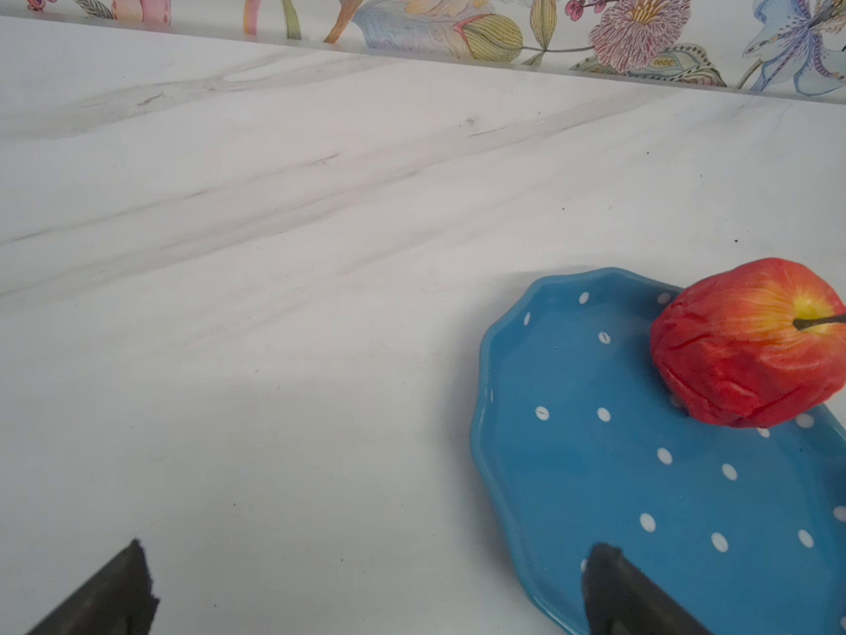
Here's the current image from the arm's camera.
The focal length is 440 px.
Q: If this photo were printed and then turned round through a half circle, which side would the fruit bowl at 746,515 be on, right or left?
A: left
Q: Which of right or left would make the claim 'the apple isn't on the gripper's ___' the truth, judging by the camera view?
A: left
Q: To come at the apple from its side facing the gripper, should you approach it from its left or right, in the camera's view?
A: left
